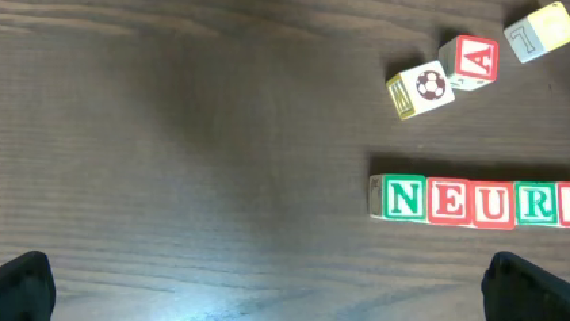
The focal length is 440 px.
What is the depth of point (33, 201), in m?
0.297
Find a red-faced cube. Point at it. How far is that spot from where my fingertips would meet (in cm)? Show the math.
Where the fingertips would meet: pixel (260, 278), depth ≈ 9.5 cm
Red-faced cube: pixel (470, 53), depth ≈ 30.5 cm
Forward = object depth − fingertip depth = 30.5 − 9.5 = 21.0 cm
Right of the fingertips ≈ 14.4 cm
Down from the fingertips ≈ -8.2 cm
Distance = √(forward² + right² + down²) = √(21.0² + 14.4² + (-8.2)²) = 26.8 cm
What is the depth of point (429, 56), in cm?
33.5
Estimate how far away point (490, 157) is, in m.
0.325
